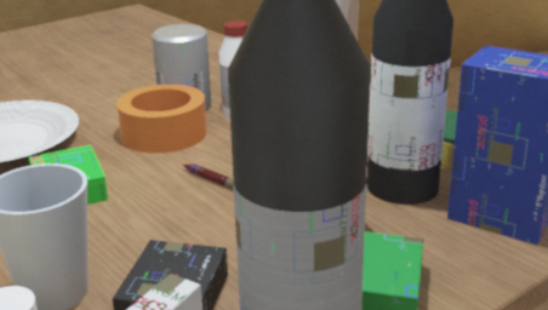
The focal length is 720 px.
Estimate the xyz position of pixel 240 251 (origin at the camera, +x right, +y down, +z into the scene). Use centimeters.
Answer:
(-2.3, 6.5, 48.2)

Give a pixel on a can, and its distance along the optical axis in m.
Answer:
(182,57), 0.929 m

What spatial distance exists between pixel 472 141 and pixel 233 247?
0.800ft

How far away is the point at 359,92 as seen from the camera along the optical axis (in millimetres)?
421

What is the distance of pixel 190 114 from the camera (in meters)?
0.86

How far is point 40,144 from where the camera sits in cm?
88.8

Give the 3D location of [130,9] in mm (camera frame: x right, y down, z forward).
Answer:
(-303, -308, 1492)

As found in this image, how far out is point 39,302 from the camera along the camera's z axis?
589mm

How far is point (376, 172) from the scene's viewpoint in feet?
2.46

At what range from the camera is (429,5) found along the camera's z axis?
665 millimetres

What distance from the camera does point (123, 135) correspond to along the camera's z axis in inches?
34.82

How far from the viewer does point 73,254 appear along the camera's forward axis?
0.58 metres
